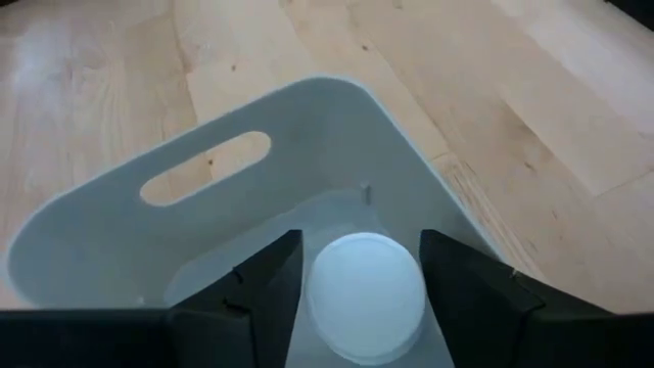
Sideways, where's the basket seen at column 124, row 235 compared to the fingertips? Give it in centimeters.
9.8 left
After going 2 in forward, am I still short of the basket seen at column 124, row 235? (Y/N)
N
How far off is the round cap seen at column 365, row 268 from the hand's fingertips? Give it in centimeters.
1.8
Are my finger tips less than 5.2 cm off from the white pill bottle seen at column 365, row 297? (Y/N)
Y
